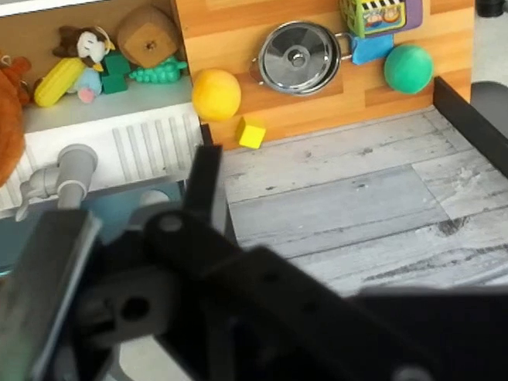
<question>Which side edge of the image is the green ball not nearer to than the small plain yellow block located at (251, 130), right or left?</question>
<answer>Left</answer>
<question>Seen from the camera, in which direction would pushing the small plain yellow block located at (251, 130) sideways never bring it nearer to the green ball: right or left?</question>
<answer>Left</answer>
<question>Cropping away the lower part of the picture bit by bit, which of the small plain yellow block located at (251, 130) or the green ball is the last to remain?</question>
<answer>The green ball</answer>
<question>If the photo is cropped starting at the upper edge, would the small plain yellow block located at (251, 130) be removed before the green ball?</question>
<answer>No</answer>
